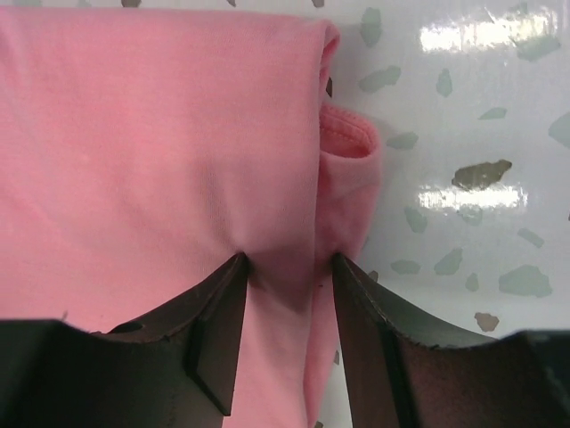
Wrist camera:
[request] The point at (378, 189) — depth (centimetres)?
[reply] I'd say 13.4 centimetres.
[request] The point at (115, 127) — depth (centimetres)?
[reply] I'd say 12.6 centimetres.
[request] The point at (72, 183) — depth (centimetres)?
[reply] I'd say 13.8 centimetres.
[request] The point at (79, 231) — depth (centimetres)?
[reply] I'd say 14.8 centimetres.
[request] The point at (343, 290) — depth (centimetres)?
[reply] I'd say 11.8 centimetres.
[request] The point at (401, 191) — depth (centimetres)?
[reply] I'd say 13.5 centimetres.
